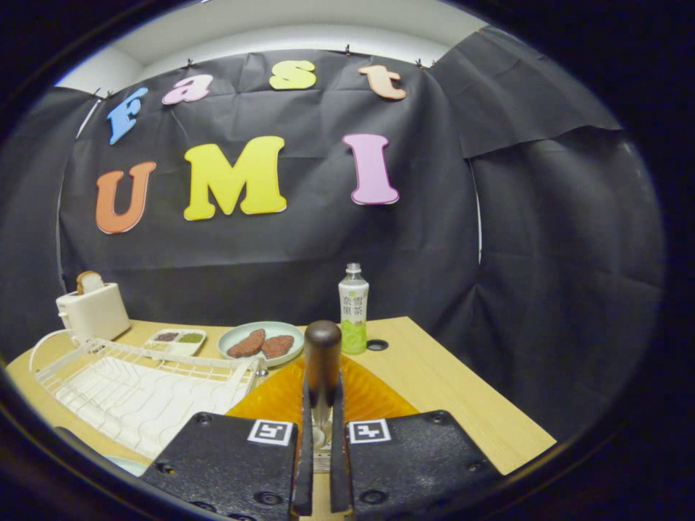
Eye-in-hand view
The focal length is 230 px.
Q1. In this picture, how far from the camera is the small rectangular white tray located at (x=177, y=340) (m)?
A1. Around 0.444 m.

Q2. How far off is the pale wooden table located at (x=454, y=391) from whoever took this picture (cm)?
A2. It's roughly 30.3 cm from the lens.

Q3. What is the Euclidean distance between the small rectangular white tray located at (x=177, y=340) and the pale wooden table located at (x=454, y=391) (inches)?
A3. About 25.1 in.

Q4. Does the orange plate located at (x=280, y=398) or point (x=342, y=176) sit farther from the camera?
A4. Point (x=342, y=176), by depth.

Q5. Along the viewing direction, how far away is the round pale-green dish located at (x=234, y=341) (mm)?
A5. Approximately 489 mm.

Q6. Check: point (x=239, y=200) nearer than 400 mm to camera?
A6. No.

